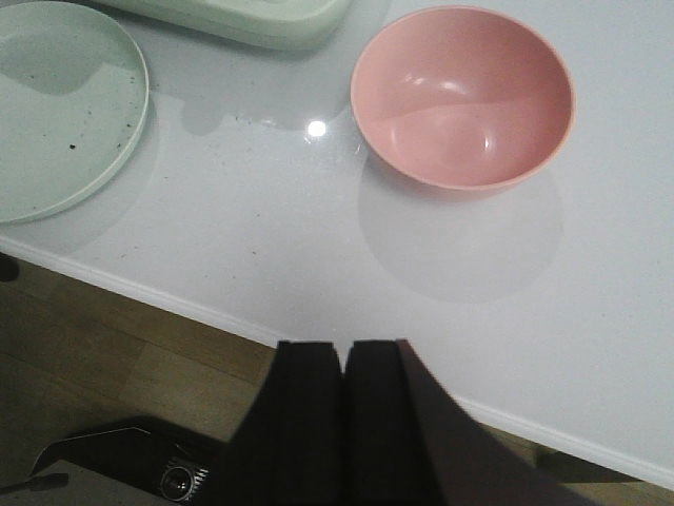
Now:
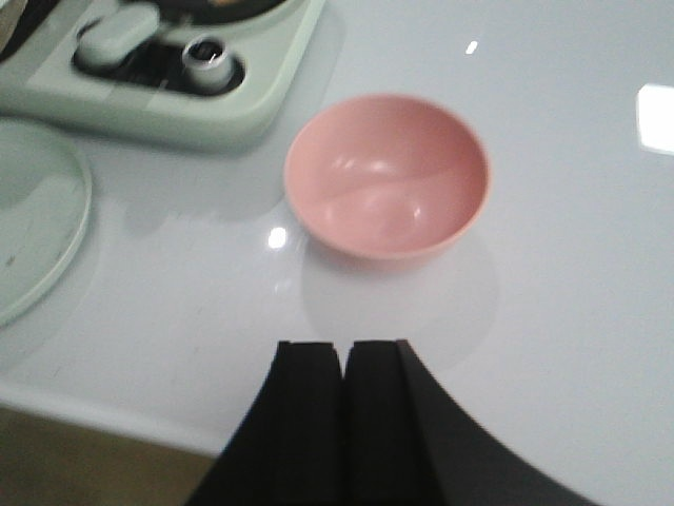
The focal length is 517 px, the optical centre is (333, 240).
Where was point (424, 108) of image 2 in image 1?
[511, 25]
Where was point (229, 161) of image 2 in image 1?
[290, 63]
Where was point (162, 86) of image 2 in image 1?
out of view
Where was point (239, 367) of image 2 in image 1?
[294, 275]
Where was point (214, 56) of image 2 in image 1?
out of view
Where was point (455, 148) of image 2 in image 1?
[536, 73]
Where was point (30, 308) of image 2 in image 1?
[91, 196]
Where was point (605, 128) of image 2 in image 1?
out of view
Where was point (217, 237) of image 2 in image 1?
[276, 144]
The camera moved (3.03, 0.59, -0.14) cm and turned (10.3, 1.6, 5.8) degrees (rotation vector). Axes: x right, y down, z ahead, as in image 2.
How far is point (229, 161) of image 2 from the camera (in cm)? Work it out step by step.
In image 1: (290, 63)
Lens distortion: small
Without the rotation = (290, 63) rotated by (-10.3, -1.6, -5.8) degrees = (265, 167)
Shift in x = 265 - 229 = 36 px
Pixels from centre = 265 - 333 = -68 px
Depth = (focal length * move right - pixels from centre * move ahead) / shift = (517 * 3.03 - (-68) * (-0.14)) / 36 = (1566.51 - 9.52) / 36 = 1556.99 / 36 = 43.2 cm
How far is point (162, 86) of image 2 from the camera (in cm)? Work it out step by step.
In image 1: out of view, so can't triangulate
Estimated depth ~ 37.9 cm
